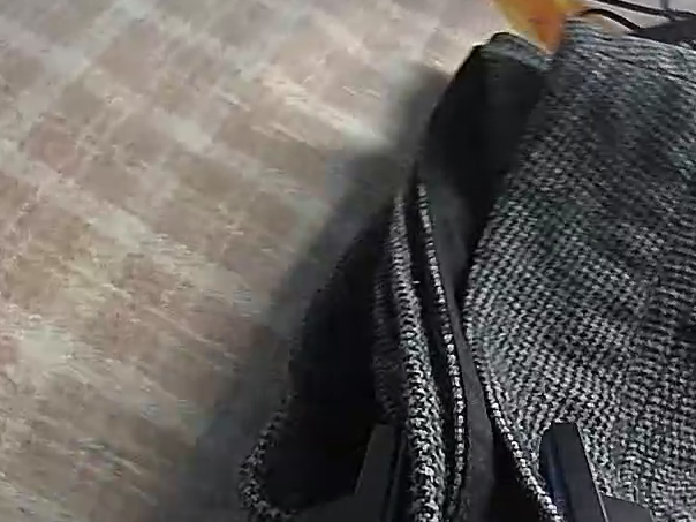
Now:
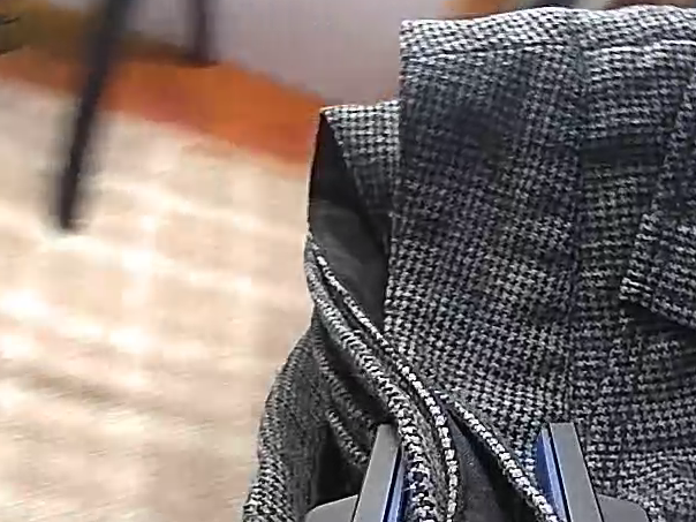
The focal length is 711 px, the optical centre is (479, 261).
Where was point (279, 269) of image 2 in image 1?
out of view
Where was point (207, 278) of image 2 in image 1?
out of view
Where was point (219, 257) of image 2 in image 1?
out of view
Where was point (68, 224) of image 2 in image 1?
out of view
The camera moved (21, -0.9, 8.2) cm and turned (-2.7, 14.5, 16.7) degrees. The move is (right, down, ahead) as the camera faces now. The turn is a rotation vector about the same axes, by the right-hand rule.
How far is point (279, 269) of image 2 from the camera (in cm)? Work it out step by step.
Match in image 1: out of view, so can't triangulate
Estimated depth ≈ 33.0 cm
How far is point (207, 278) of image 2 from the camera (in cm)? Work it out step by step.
Match in image 1: out of view, so can't triangulate
Estimated depth ≈ 30.1 cm
